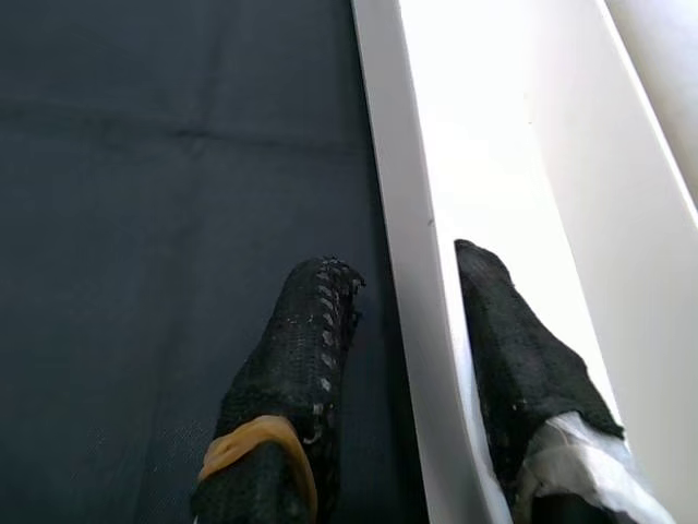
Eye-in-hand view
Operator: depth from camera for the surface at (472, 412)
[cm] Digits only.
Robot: 6.9
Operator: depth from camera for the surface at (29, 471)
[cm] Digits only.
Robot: 10.1
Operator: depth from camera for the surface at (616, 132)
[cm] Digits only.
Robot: 15.5
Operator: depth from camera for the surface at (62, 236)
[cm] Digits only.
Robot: 12.9
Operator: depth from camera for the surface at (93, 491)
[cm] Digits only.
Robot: 10.2
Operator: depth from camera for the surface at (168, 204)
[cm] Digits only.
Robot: 14.2
